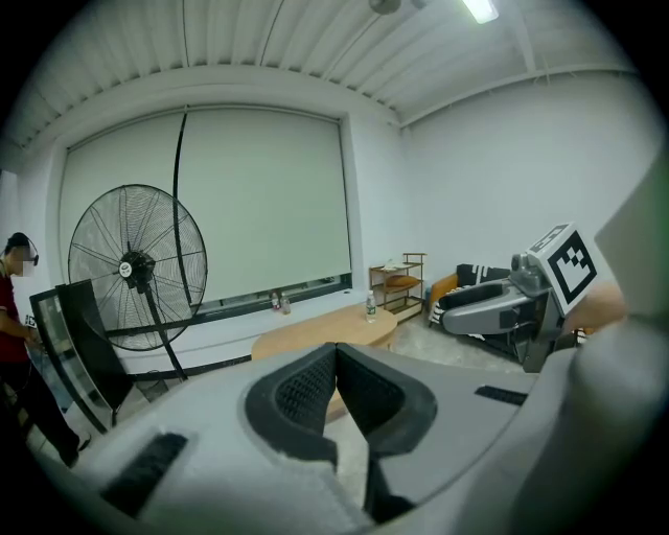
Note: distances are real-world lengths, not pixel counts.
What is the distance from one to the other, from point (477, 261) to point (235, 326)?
9.122ft

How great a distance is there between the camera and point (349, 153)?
1621mm

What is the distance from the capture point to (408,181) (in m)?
2.070

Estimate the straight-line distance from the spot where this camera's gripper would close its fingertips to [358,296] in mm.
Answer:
1770

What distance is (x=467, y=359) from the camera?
1039 mm

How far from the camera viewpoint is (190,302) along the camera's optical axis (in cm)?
112.0

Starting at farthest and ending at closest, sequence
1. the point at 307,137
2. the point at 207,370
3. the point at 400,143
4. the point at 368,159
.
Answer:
1. the point at 400,143
2. the point at 368,159
3. the point at 307,137
4. the point at 207,370

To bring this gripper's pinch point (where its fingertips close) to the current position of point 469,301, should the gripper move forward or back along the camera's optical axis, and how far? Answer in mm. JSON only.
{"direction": "forward", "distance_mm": 80}

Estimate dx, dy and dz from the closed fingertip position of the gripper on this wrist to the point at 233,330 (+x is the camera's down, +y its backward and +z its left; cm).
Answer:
(51.7, -110.6, 92.6)

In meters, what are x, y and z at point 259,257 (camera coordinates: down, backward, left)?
(-0.094, -1.422, 0.729)

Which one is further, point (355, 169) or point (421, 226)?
point (421, 226)

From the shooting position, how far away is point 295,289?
6.038 feet

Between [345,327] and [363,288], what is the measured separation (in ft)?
2.885

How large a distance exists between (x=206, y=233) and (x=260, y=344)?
1059 mm

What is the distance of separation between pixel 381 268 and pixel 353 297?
1.550 feet

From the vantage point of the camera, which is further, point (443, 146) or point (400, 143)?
point (400, 143)

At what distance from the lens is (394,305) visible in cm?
209.3

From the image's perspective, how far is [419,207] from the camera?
6.892 feet

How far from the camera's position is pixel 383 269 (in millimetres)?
1697

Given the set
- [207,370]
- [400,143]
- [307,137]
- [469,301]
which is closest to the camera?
[469,301]

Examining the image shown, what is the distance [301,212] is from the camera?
158.1cm

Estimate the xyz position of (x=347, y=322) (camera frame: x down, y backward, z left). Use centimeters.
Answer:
(41.3, -114.2, -8.7)

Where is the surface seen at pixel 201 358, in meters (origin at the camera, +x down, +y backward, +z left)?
(0.820, -1.034, 1.202)

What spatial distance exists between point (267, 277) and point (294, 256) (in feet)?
1.137

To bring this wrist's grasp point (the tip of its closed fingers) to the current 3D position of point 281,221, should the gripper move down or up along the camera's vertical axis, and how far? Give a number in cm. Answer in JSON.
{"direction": "up", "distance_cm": 51.5}

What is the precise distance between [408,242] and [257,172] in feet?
6.855

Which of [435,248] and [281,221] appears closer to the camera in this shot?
[281,221]
